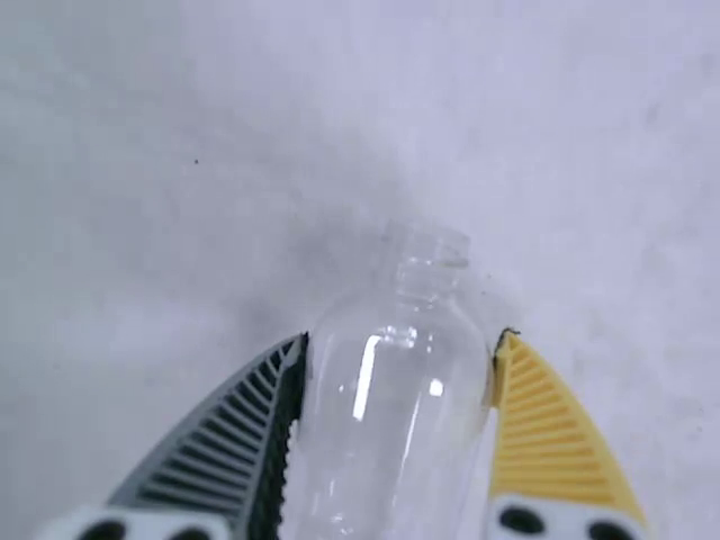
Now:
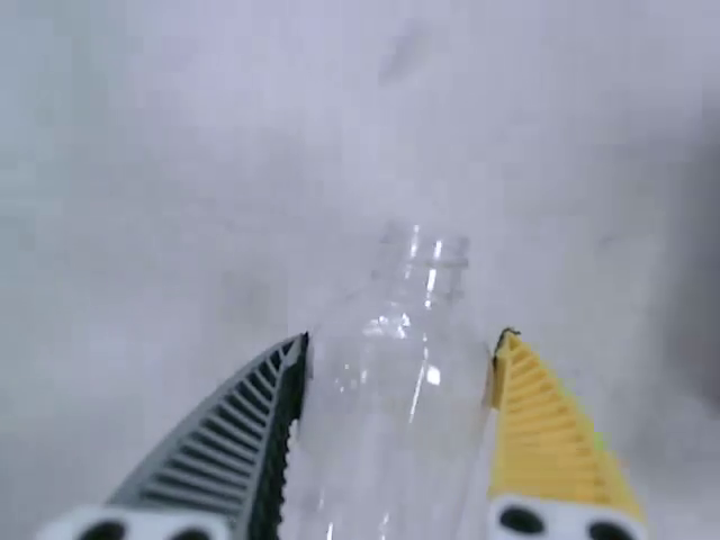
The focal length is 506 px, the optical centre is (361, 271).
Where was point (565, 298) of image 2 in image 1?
[696, 307]
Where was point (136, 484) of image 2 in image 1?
on the gripper
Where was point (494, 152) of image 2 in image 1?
[650, 111]
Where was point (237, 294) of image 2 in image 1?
[291, 262]
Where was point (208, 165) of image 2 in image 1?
[265, 88]
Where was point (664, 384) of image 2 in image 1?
out of view
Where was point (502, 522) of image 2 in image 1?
on the gripper
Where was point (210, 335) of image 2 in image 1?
[254, 309]
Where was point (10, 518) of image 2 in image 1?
[6, 489]
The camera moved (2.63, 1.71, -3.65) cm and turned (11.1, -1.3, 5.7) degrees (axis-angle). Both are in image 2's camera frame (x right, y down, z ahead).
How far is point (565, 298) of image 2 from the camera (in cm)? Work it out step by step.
Match in image 1: (696, 307)
Lens distortion: small
With the camera's turn undone = (696, 307) rotated by (-11.1, 1.3, -5.7) degrees = (729, 373)
Parallax in x = 729 − 565 = 164 px
Pixels from centre = 729 − 361 = 368 px
Depth = (focal length × move right − pixels from centre × move ahead) / parallax = (506 × 2.63 − 368 × (-3.65)) / 164 = (1330.78 − (-1343.2)) / 164 = 2673.98 / 164 = 16.3 cm
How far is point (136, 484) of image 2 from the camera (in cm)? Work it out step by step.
Match in image 1: it moves with the camera, so can't triangulate
Depth ≈ 7.8 cm
